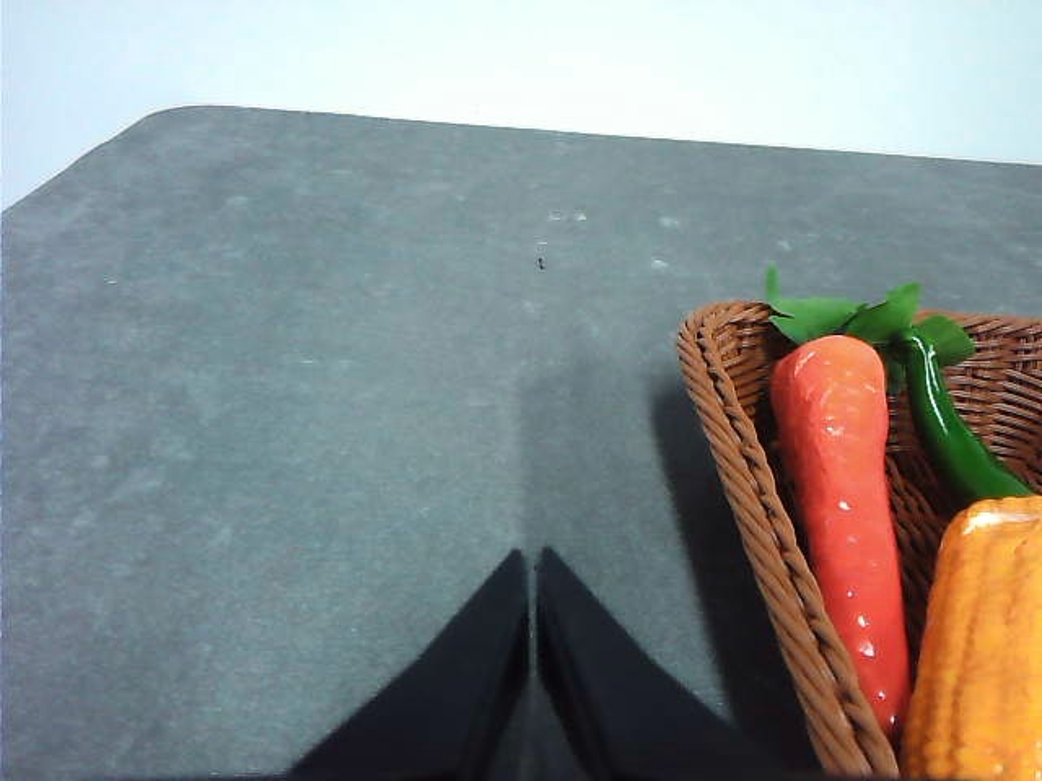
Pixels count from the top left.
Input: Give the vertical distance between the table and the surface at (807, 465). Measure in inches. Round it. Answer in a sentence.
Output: It's 2 inches up.
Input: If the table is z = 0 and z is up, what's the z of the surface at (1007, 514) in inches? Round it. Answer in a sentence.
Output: Its height is 2 inches.
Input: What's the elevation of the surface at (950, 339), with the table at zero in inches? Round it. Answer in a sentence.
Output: Its height is 3 inches.
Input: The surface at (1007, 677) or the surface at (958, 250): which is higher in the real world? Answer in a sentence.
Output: It's the surface at (1007, 677).
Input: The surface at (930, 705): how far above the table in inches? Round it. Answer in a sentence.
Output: Its height is 2 inches.
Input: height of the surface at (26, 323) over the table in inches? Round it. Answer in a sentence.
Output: It's 0 inches up.
